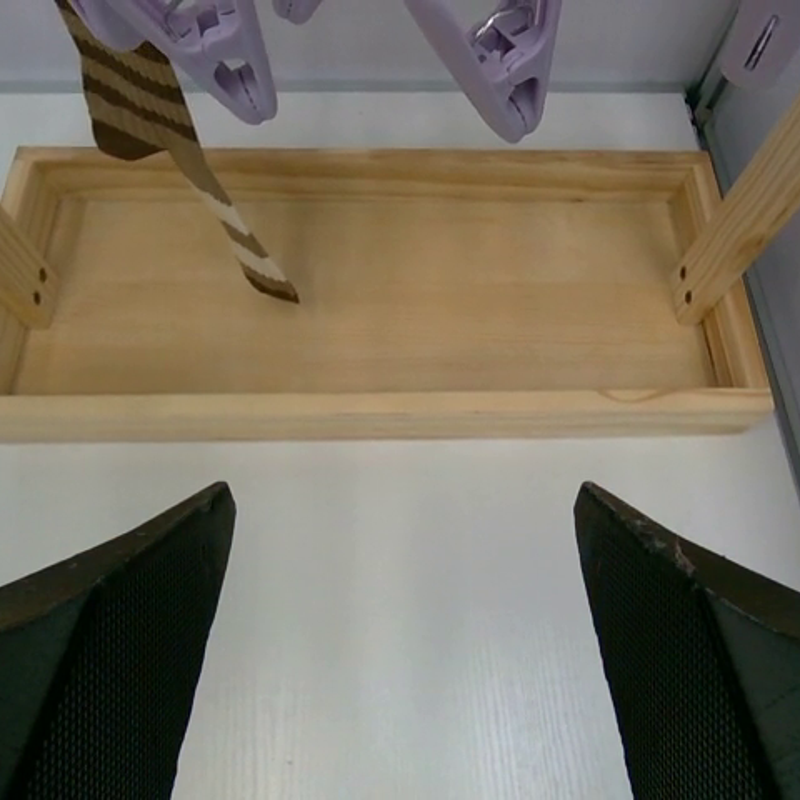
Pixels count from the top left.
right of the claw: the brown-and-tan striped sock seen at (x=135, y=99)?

No

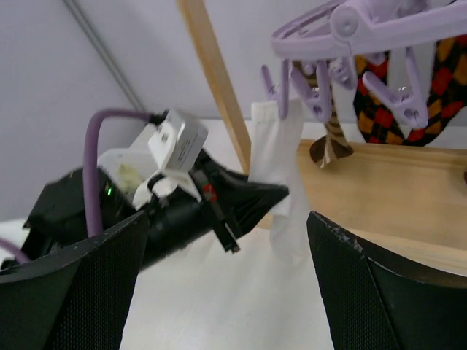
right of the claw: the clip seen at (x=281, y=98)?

Yes

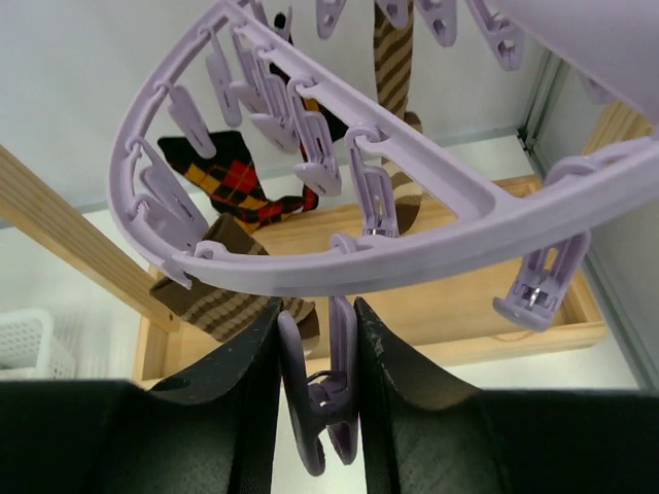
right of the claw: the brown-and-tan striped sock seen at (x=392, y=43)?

Yes

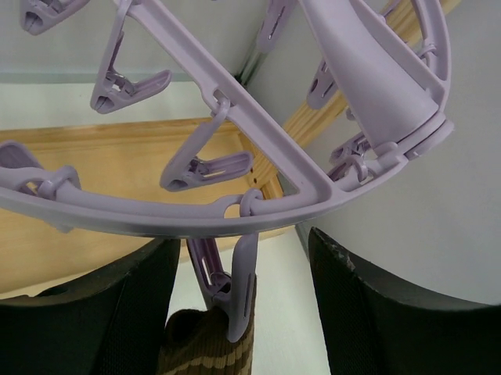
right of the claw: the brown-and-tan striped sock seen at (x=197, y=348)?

No

